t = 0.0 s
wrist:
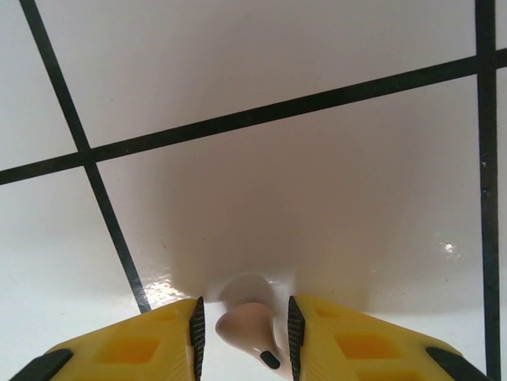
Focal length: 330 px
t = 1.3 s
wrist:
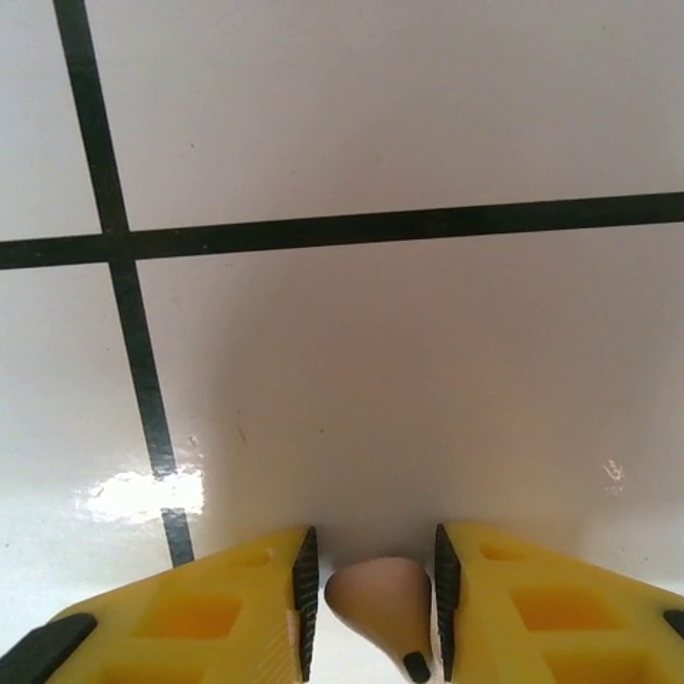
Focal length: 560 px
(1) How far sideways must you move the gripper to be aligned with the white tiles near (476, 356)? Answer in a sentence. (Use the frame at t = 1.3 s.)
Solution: The lateral shift required before the jaws line up with the white tiles near (476, 356) is 1.5 cm right.
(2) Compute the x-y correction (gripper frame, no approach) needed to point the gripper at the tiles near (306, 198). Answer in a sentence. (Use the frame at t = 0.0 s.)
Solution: In the plane at right angles to the fingers, the tool must move to align with the tiles near (306, 198) by 1.6 cm right and 3.2 cm up.
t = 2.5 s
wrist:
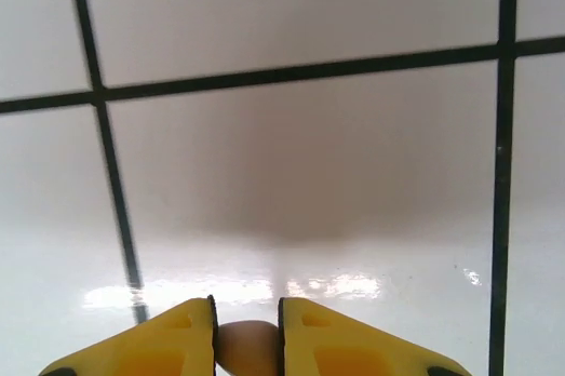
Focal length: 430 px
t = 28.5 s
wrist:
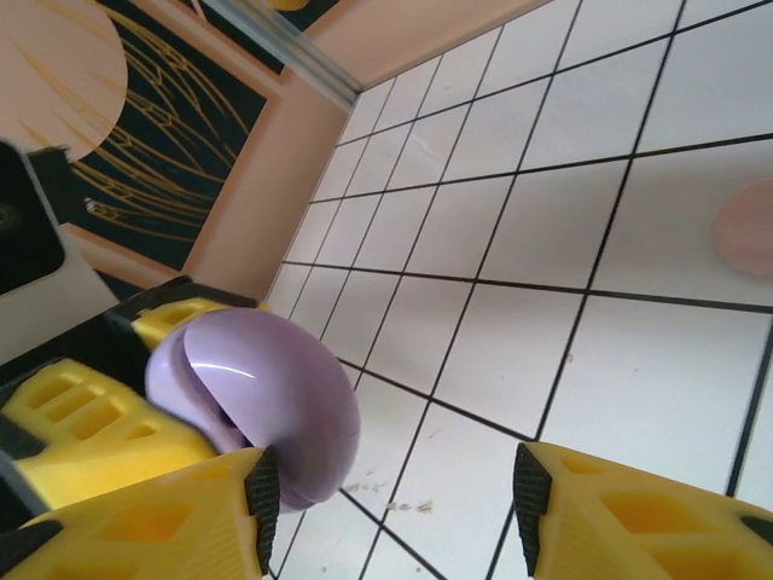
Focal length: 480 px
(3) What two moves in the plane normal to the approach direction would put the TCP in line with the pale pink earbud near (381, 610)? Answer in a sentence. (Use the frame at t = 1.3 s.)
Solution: The end effector points straight at the pale pink earbud near (381, 610) after shifting 0.1 cm right and 0.5 cm down.
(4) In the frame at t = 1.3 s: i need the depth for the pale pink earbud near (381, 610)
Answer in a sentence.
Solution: The estimated depth of the pale pink earbud near (381, 610) from the camera is 8.9 cm.
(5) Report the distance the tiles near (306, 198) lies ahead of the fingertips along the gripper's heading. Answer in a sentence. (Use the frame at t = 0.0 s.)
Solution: The approach-axis offset between the TCP and the tiles near (306, 198) is 0.9 cm.
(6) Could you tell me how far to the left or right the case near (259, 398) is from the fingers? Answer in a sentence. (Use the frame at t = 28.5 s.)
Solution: Centering the tool tip on the case near (259, 398) calls for a sideways translation of 2.7 cm left.
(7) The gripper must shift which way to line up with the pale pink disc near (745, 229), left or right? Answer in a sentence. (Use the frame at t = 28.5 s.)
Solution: The pale pink disc near (745, 229) is positioned to the gripper's right.
